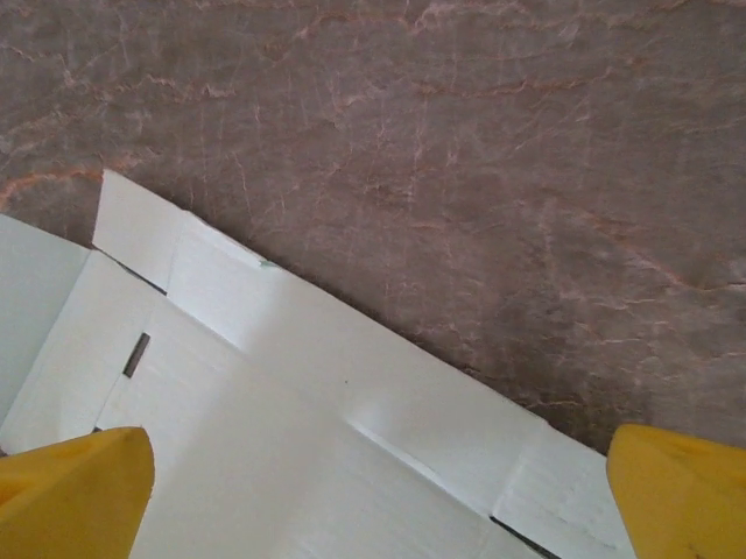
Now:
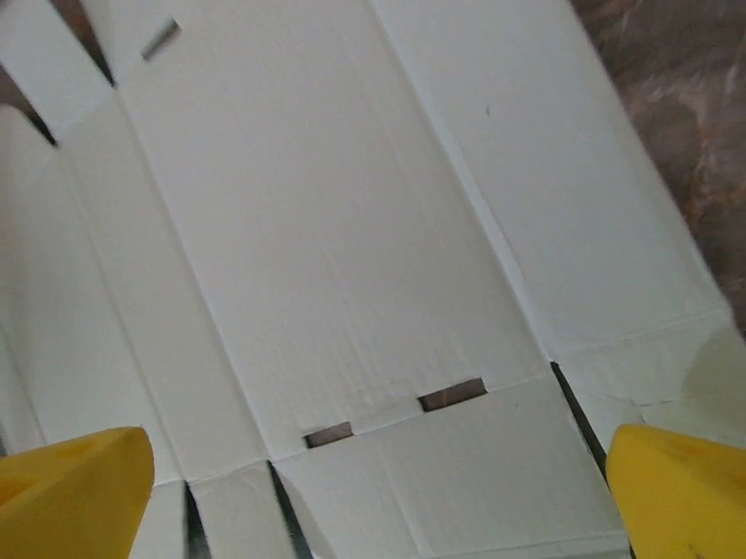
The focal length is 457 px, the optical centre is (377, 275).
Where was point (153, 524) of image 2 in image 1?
out of view
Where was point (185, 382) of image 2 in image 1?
out of view
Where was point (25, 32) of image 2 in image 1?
[36, 367]
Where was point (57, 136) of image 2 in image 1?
hidden
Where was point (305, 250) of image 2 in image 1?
out of view
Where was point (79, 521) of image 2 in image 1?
on the gripper
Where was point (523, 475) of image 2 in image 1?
out of view
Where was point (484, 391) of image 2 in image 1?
out of view
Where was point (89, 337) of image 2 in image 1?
out of view
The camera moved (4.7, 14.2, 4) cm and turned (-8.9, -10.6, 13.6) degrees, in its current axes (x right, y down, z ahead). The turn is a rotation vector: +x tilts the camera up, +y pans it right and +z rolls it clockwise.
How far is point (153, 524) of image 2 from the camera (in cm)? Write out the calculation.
Match in image 1: out of view, so can't triangulate
Estimated depth ~ 19.5 cm
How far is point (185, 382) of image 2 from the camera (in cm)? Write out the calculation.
Match in image 1: out of view, so can't triangulate
Estimated depth ~ 17.3 cm
